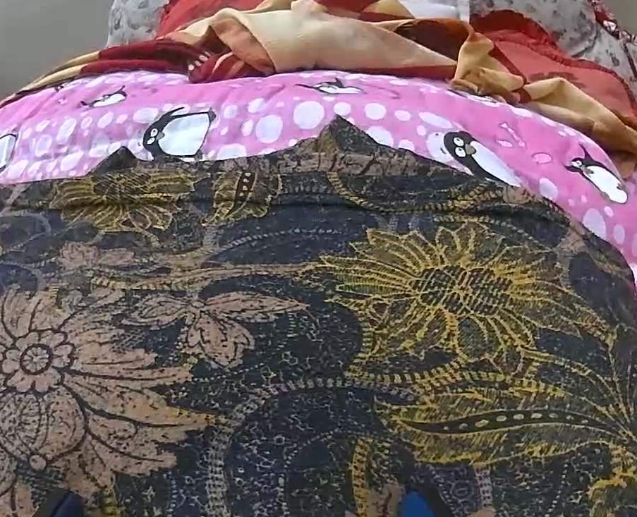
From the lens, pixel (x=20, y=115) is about 34cm away.
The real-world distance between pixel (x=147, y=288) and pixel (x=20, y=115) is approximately 32cm.
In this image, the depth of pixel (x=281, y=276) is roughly 16cm.
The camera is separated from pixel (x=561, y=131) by 29cm.
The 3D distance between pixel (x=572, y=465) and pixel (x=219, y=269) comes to 14cm.
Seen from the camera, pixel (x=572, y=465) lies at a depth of 10cm.
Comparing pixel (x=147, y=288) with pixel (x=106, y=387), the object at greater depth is pixel (x=147, y=288).
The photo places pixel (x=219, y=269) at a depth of 17cm.
